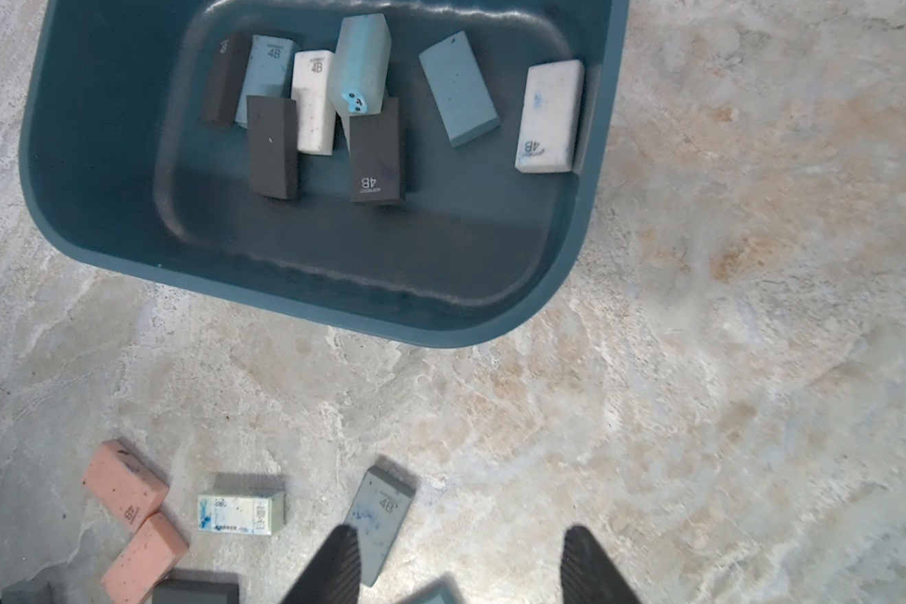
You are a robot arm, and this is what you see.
### The gripper must shift which way to line up with the small white eraser at column 550, row 111, left or right?
right

### The gripper must shift which way to line up with the ink-stained white eraser at column 227, row 513, left or right?
left

### Let me know the depth of the ink-stained white eraser at column 227, row 513. Answer in cm. A rough figure will do.
23 cm

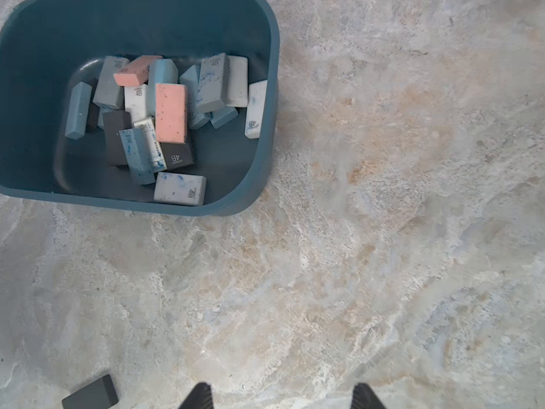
### The gripper must shift which way to line up with the dark teal storage box at column 182, row 21, left or right?
left

### The gripper must shift which way to line up with the speckled pink eraser at column 170, row 94, left or right?
left

### Let me know the depth of the dark grey eraser at column 95, row 397. Answer in cm. A rough figure will do.
25 cm

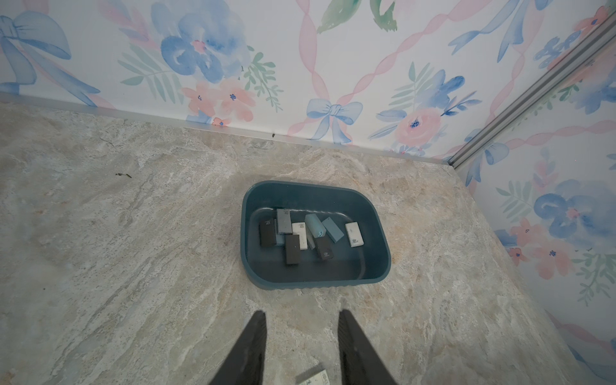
### Let me know the depth of the labelled eraser at column 298, row 226. Answer in cm. A rough figure will do.
39 cm

